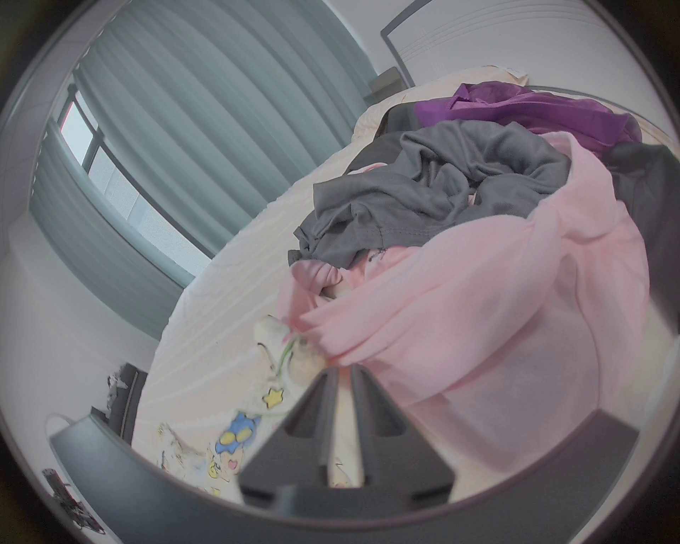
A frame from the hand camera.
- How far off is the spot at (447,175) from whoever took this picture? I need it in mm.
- ~101 mm.
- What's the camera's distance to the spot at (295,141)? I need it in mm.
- ~1012 mm.
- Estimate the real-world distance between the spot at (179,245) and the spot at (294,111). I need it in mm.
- ~1409 mm.
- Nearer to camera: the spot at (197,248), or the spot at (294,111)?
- The spot at (294,111).
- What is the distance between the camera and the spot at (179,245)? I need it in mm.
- ~1271 mm.
